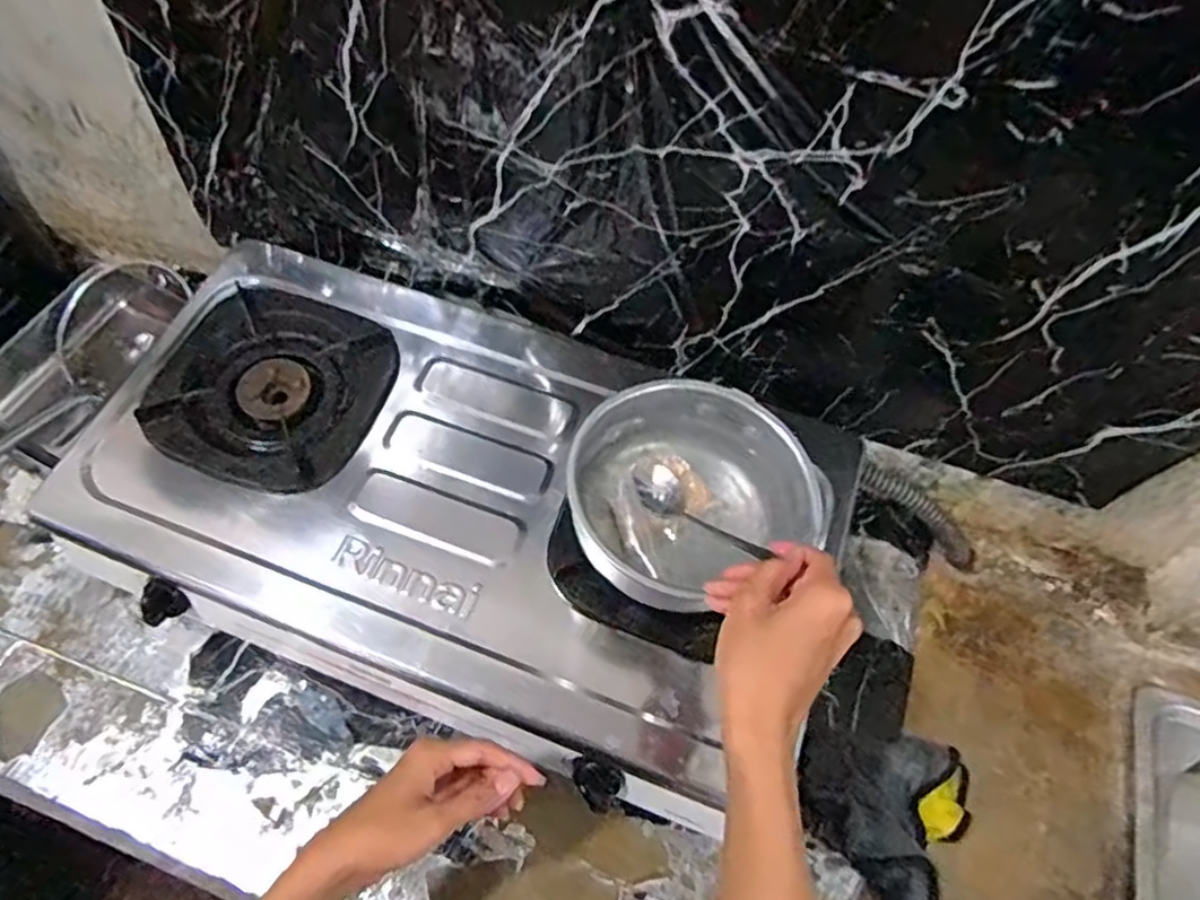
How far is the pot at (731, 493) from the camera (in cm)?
58.5
